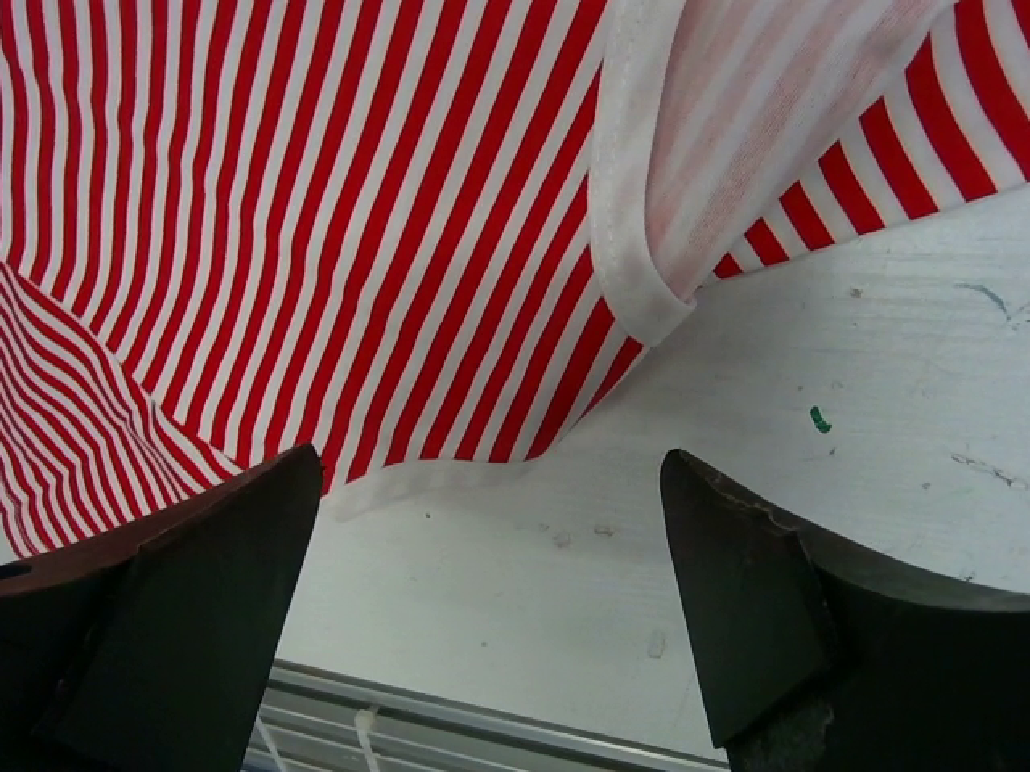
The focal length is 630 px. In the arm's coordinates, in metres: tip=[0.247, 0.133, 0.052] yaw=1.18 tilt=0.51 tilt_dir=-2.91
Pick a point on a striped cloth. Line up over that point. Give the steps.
Striped cloth: at (295, 224)
Where the gripper would land: (536, 393)
Offset right in the image: about -0.072 m
Offset up in the image: about 0.044 m
Image right, in the arm's axes = (cos(yaw), sin(yaw)) = (cos(1.18), sin(1.18)) = (0.381, 0.925)
Image up, in the arm's axes = (-sin(yaw), cos(yaw)) = (-0.925, 0.381)
Move = offset right * image right + offset up * image up = -0.072 * (0.381, 0.925) + 0.044 * (-0.925, 0.381) = (-0.068, -0.050) m
New position = tip + move = (0.247, 0.133) + (-0.068, -0.050) = (0.179, 0.083) m
Length of the move = sqrt((-0.068)^2 + (-0.050)^2) = 0.084 m
Lined up before moving (within 0.02 m)? 0.084 >= 0.02, so no
